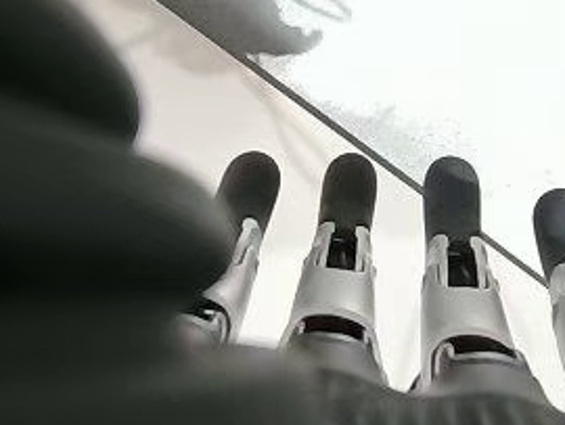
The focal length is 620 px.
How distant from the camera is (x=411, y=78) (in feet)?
2.023

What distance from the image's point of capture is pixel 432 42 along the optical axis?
600 millimetres

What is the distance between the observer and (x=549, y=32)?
1.905ft

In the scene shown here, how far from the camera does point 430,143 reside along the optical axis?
64.2cm

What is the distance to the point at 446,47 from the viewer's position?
1.968 ft

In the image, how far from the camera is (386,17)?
0.595m

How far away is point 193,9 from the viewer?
0.613 meters

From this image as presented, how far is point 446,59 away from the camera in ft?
1.982
